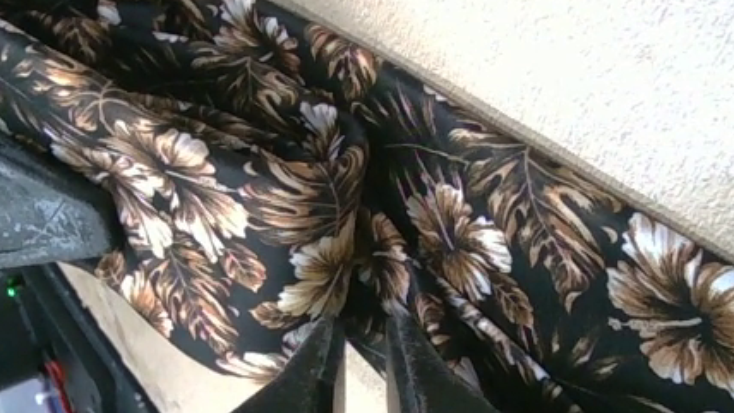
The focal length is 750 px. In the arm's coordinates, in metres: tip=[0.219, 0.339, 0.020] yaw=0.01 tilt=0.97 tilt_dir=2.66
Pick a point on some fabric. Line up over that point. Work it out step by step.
Fabric: at (326, 197)
Where the gripper would land: (370, 328)
Offset right in the image ≈ 0.003 m
Offset up in the image ≈ 0.033 m
Image right, in the arm's axes = (cos(yaw), sin(yaw)) = (cos(0.01), sin(0.01)) = (1.000, 0.010)
Image up, in the arm's axes = (-sin(yaw), cos(yaw)) = (-0.010, 1.000)
Move = offset right × image right + offset up × image up = 0.003 × (1.000, 0.010) + 0.033 × (-0.010, 1.000) = (0.003, 0.033) m
Goal = tip + move = (0.219, 0.339) + (0.003, 0.033) = (0.222, 0.372) m
Length of the move = √(0.003² + 0.033²) = 0.033 m
Lined up to begin with (within 0.02 m)? 0.033 ≥ 0.02, so no
